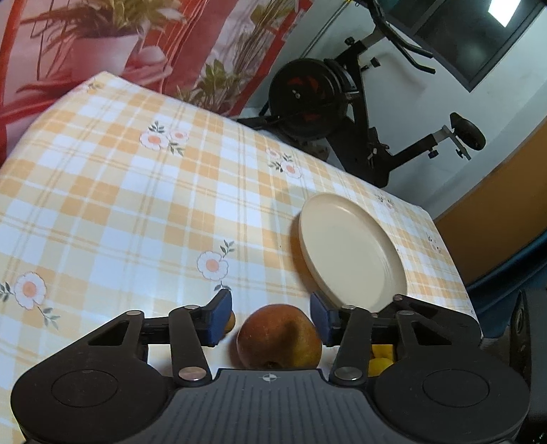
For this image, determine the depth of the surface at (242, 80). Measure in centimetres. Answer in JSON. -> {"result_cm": 82.1}
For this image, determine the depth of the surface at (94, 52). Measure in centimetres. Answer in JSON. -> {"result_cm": 29.7}
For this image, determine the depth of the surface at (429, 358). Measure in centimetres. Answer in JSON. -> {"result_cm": 5.8}
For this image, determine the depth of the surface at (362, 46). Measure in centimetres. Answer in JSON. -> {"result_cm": 105.1}
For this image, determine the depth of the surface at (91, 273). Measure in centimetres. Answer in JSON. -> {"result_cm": 17.1}
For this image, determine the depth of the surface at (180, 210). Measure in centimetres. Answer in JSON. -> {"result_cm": 25.8}
